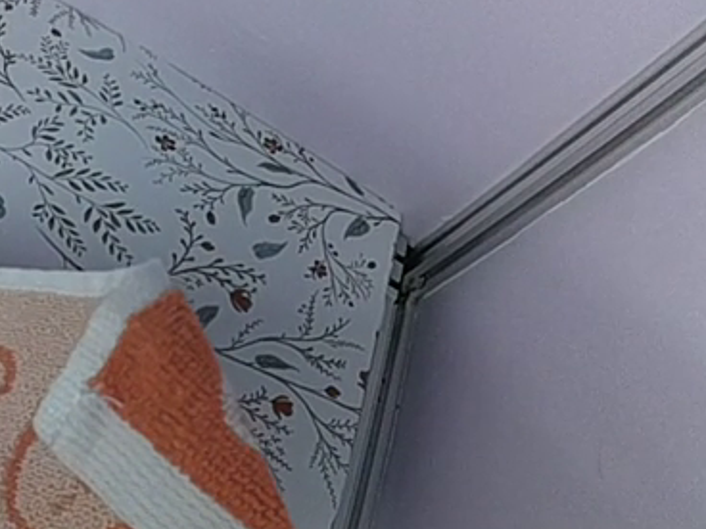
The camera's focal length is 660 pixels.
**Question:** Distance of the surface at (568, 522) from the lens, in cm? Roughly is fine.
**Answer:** 31 cm.

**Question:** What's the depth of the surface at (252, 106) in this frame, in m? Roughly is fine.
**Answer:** 0.51 m.

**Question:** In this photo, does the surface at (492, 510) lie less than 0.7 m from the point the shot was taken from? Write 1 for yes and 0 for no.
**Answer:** 1

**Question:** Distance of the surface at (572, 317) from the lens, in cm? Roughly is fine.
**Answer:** 40 cm.

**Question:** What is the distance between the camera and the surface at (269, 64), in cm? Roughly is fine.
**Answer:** 47 cm.

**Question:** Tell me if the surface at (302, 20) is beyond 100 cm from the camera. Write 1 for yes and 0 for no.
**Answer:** 0

